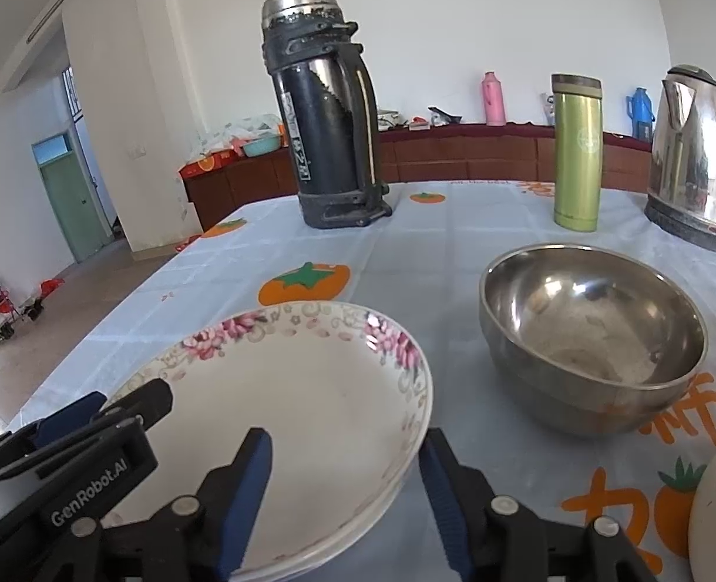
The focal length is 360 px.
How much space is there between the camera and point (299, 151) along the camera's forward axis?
43.0 cm

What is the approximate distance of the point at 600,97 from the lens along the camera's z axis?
0.291 meters

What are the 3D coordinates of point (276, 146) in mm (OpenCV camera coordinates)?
(-558, -1047, 2385)

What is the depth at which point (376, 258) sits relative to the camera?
0.363m

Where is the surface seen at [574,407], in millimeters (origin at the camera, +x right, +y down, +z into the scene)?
(86, 43, 118)

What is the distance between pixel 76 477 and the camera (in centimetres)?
6.6

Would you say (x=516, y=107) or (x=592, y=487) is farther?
(x=516, y=107)

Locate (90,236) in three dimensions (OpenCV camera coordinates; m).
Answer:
(-4.332, -1.087, 4.692)

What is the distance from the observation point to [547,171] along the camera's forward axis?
1809mm

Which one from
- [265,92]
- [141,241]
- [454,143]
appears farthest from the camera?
[141,241]

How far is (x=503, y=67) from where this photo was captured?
1861mm

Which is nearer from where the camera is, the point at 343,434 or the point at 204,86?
the point at 343,434

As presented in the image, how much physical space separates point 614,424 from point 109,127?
13.577 ft

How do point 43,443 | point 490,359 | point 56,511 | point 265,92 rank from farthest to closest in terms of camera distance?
point 265,92
point 490,359
point 43,443
point 56,511

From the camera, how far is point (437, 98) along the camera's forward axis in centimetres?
210.4

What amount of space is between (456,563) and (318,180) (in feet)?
1.432

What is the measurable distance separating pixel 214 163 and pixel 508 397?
2.577 m

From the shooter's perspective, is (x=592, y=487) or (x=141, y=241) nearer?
(x=592, y=487)

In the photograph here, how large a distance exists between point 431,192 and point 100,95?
12.757 feet

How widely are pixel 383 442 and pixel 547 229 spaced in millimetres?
340

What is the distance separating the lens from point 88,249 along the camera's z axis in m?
4.638

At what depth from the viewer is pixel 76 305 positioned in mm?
2909

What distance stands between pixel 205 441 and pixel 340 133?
1.207 ft
